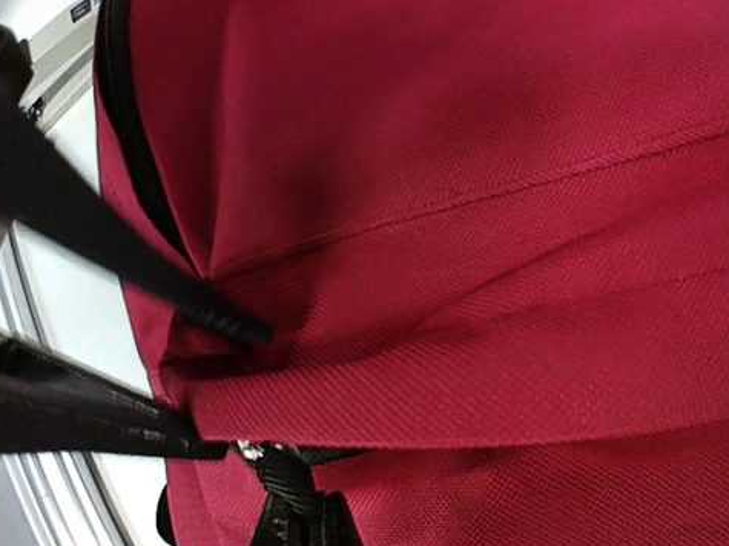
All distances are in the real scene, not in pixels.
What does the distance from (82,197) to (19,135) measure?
1.6cm

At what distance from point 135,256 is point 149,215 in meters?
0.08

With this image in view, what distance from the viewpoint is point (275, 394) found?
0.10 meters

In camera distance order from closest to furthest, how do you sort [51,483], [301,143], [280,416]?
[280,416]
[301,143]
[51,483]

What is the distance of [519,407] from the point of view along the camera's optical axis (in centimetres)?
9.1

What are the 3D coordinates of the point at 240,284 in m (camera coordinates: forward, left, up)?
(0.141, 0.034, -0.003)

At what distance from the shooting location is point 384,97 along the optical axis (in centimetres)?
13.4

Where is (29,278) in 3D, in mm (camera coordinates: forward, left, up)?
(329, 240, -6)

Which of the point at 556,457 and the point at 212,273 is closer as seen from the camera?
the point at 556,457

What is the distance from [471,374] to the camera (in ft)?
0.31

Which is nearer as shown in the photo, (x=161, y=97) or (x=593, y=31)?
(x=593, y=31)

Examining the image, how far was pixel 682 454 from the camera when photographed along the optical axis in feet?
0.32

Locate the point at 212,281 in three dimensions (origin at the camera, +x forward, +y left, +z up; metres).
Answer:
(0.147, 0.043, -0.003)

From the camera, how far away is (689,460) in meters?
0.10

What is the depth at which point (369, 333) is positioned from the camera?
4.75 inches

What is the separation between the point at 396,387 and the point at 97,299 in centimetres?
26.9

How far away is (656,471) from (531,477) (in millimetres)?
28

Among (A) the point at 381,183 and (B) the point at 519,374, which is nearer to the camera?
(B) the point at 519,374

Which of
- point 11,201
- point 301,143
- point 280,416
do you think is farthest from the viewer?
point 301,143

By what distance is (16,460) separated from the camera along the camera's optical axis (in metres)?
0.32

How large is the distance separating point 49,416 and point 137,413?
0.74 inches

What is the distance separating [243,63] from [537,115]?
0.305 feet

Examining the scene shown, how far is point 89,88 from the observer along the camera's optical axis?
0.31 metres
